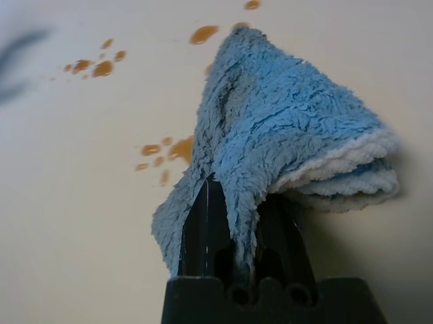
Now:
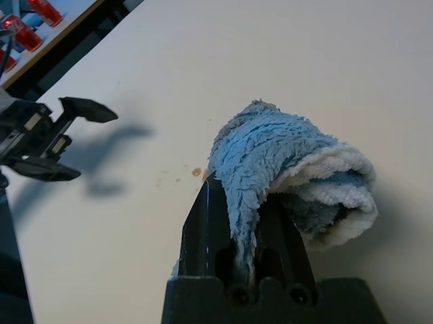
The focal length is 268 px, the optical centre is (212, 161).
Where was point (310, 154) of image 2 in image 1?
moved
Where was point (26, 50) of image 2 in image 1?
out of view
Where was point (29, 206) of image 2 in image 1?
out of view
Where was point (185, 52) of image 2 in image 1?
out of view
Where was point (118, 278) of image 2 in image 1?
[14, 171]
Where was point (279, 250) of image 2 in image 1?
on the gripper
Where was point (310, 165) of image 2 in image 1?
moved
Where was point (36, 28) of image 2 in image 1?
out of view
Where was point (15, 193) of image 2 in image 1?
out of view
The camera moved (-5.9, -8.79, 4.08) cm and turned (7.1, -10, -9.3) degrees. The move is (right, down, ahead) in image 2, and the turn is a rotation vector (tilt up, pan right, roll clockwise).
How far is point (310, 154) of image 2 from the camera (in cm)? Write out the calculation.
Same point in image 1: it moved, so can't triangulate
Depth by eye: about 9.5 cm
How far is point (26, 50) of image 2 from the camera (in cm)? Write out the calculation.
Same point in image 1: out of view, so can't triangulate
Depth by eye: about 156.2 cm
